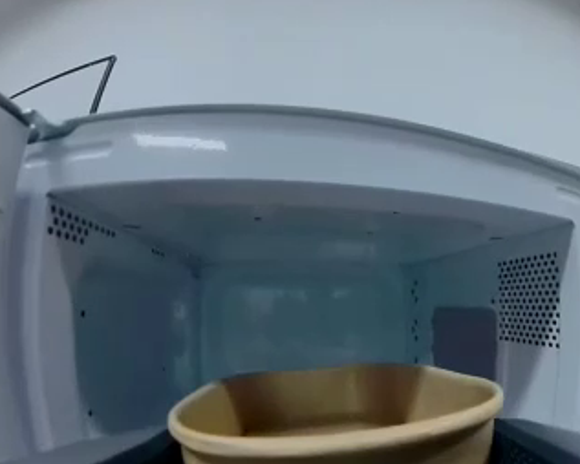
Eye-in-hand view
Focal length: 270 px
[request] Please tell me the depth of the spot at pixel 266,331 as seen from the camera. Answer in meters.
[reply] 0.367
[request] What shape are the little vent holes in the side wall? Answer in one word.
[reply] Round
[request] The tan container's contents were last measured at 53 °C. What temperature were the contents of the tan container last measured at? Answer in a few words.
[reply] 53 °C
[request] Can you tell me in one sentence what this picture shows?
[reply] A tan, open-topped container is held in front of the open, empty cavity of a white microwave, with a pale wall behind.
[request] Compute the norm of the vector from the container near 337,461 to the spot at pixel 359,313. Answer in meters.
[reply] 0.349
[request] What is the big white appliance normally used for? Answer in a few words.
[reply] Heating food
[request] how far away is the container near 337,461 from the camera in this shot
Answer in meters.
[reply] 0.044
